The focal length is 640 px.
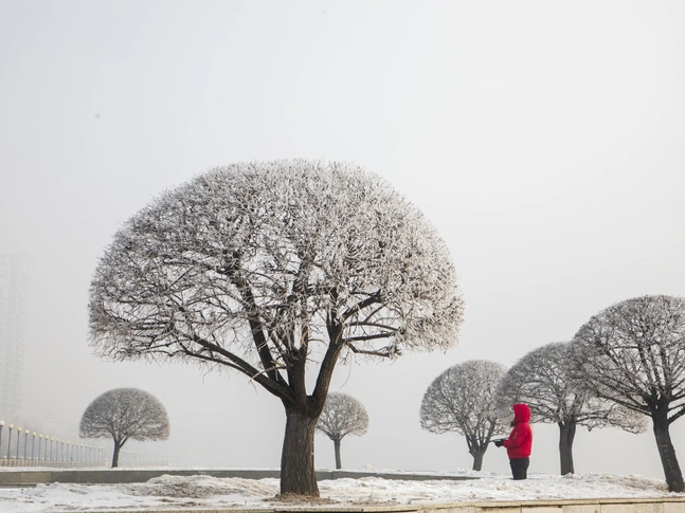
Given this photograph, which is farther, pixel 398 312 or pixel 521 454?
pixel 521 454

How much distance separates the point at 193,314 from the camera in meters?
14.5

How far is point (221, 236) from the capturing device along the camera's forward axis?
1441 cm

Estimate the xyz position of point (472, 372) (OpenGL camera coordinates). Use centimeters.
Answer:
(707, -632, -3464)

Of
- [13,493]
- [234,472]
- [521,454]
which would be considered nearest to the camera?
[13,493]

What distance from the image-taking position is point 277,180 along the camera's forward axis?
49.9 feet

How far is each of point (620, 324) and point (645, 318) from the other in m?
0.83

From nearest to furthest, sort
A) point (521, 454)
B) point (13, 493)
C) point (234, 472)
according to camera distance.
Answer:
point (13, 493)
point (521, 454)
point (234, 472)

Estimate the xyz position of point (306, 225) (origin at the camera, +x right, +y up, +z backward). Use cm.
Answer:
(-81, 69, -1438)

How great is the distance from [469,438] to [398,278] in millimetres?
23044

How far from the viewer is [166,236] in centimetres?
1493

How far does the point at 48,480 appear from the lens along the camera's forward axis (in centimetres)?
2929

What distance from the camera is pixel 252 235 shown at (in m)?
14.5

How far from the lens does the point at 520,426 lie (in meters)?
20.8

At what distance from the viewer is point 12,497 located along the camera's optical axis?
12.9 metres

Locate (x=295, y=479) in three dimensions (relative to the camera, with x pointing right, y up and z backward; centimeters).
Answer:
(-110, -528, -1512)

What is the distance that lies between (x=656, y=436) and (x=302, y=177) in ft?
54.1

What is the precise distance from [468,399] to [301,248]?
2290cm

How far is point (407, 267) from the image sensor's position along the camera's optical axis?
49.5 feet

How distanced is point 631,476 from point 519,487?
8139 millimetres

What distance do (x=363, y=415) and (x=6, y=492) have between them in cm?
2548

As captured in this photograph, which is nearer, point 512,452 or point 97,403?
point 512,452

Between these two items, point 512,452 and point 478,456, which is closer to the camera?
point 512,452
